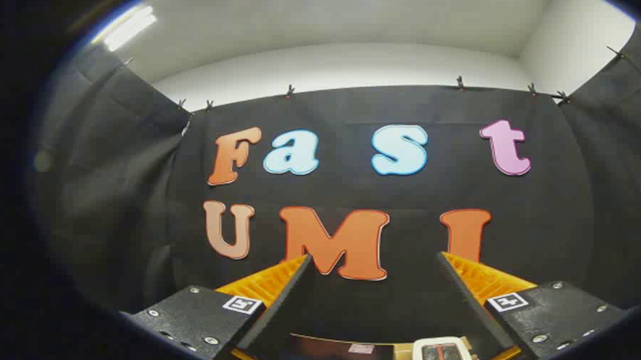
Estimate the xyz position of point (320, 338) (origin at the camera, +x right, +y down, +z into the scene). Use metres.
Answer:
(-0.038, 0.561, 0.568)

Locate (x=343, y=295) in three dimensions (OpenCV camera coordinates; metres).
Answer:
(0.048, 0.383, 0.603)

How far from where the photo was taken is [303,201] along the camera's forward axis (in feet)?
2.493

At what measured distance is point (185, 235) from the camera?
0.899m

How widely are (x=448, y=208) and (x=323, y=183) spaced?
0.405 m

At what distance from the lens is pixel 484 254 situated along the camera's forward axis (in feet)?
1.725

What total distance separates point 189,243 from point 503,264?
1.176 meters

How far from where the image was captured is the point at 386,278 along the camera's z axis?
0.582 meters

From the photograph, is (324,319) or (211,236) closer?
(324,319)

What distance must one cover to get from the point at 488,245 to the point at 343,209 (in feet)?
1.512

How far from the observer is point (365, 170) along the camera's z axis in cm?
73.5

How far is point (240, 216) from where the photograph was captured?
81.3 centimetres

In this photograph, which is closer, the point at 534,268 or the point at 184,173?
the point at 534,268

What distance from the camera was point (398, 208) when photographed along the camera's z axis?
65.5 centimetres

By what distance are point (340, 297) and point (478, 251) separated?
43.6 centimetres

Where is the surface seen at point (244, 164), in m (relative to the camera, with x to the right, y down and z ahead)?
(-0.310, -0.068, 0.911)

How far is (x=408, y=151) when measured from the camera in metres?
0.708

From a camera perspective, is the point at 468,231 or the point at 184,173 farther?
the point at 184,173

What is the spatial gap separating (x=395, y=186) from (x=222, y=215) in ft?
2.117

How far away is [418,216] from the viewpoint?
0.617m

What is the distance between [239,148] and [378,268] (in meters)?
0.752
